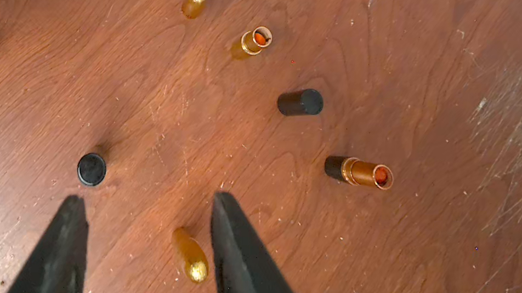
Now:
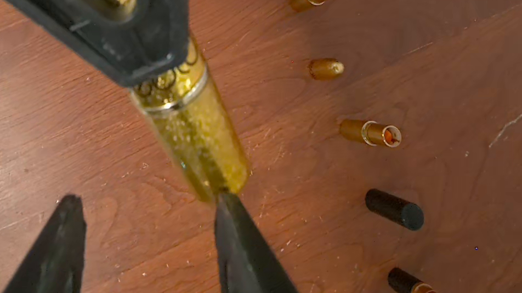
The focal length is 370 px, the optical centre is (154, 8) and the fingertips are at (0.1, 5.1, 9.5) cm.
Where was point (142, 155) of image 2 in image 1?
[48, 173]
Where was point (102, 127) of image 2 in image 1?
out of view
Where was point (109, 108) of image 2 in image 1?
out of view
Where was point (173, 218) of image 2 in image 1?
[101, 220]
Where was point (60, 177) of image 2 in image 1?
out of view
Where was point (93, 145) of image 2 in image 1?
out of view
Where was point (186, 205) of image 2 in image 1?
[109, 200]
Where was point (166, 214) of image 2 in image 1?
[92, 219]
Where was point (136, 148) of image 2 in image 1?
[39, 169]
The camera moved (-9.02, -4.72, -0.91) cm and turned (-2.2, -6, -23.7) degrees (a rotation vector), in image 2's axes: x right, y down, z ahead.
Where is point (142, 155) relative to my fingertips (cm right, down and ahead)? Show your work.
Match in image 1: (48, 173)
Lens distortion: small
Without the rotation = (48, 173) rotated by (2.2, 6, 23.7) degrees = (38, 106)
Shift in x = 38 - 142 = -104 px
Pixels from centre = 38 - 154 = -116 px
Depth = (focal length · move right - pixels from centre · move ahead) / shift = (370 · (-9.02) - (-116) · (-0.91)) / (-104) = (-3337.4 - 105.56) / (-104) = -3442.96 / (-104) = 33.1 cm
Right of the camera ≈ -1.1 cm
Down from the camera ≈ 12.3 cm
Offset = (right, down, depth) - fingertips = (-1.1, 12.3, 33.1) - (0.1, 5.1, 9.5) = (-1.2, 7.2, 23.6) cm
Between the fingers? no
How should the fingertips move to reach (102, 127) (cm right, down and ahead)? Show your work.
Match in image 1: out of view, so can't triangulate
Depth ≈ 34.2 cm
Right of the camera ≈ -4.8 cm
Down from the camera ≈ 10.2 cm
Offset = (right, down, depth) - fingertips = (-4.8, 10.2, 34.2) - (0.1, 5.1, 9.5) = (-4.9, 5.1, 24.7) cm
Between the fingers? no
